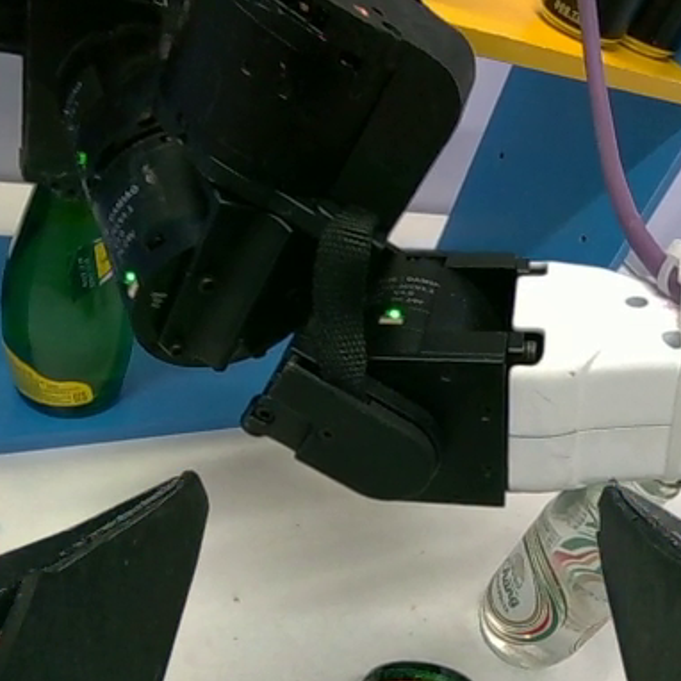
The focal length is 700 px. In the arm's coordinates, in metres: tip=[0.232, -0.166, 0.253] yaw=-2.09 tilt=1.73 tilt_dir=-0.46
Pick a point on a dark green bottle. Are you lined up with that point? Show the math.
Dark green bottle: at (63, 305)
Where the gripper would land if lowered straight down: below the picture
Error right in the picture ≈ -0.144 m
Error up in the picture ≈ 0.203 m
Picture right, in the arm's axes = (cos(yaw), sin(yaw)) = (cos(-2.09), sin(-2.09)) = (-0.496, -0.868)
Picture up, in the arm's axes = (-sin(yaw), cos(yaw)) = (0.868, -0.496)
Move = error right × picture right + error up × picture up = -0.144 × (-0.496, -0.868) + 0.203 × (0.868, -0.496) = (0.248, 0.024) m
Target = tip + move = (0.232, -0.166) + (0.248, 0.024) = (0.480, -0.142) m
Length of the move = √(0.248² + 0.024²) = 0.249 m
Lined up (within 0.02 m)? 0.249 ≥ 0.02, so no
